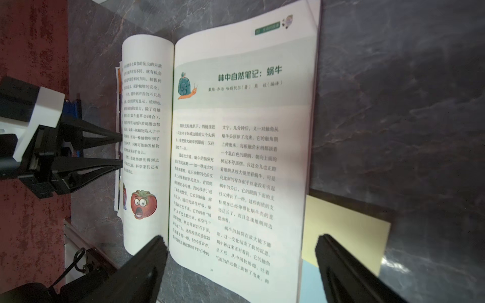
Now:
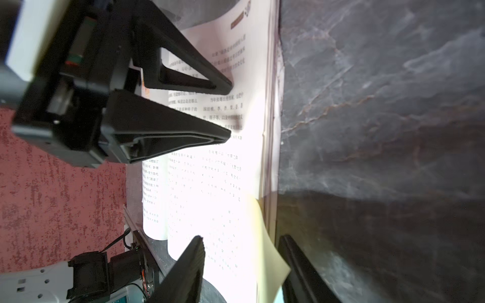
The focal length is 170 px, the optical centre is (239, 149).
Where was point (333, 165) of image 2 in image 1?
[355, 176]
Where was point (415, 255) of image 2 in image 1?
[414, 236]
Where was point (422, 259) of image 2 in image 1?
[418, 238]
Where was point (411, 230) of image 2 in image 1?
[411, 219]
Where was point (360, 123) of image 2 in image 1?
[378, 147]
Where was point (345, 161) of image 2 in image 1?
[365, 174]
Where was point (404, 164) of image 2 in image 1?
[408, 177]
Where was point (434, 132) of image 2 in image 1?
[426, 157]
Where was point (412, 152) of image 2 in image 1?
[413, 169]
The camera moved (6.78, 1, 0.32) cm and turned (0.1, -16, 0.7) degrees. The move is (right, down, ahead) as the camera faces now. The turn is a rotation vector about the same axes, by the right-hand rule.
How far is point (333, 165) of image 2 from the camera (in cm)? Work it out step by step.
Match in image 1: (355, 176)
Lens distortion: small
With the camera's turn undone = (355, 176) rotated by (-0.1, 16, -0.7) degrees = (444, 182)
Disparity in x = 444 − 333 = 111 px
Pixels from centre = 444 − 239 = 205 px
Depth = (focal length × move right − pixels from centre × move ahead) / disparity = (170 × 6.78 − 205 × 0.32) / 111 = (1152.6 − 65.6) / 111 = 1087 / 111 = 9.8 cm
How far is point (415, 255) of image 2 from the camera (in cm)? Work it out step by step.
Match in image 1: (414, 236)
Lens distortion: small, but non-square pixels can throw off triangulation
Estimated depth ≈ 7.4 cm
